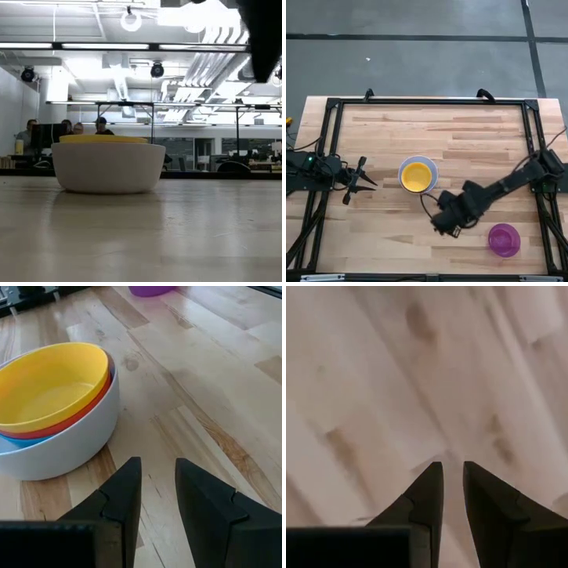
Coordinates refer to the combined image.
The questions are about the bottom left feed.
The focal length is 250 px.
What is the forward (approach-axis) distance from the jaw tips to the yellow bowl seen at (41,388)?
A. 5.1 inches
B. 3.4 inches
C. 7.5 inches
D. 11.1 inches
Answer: C
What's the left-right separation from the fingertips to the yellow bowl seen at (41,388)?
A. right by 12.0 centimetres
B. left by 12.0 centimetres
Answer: B
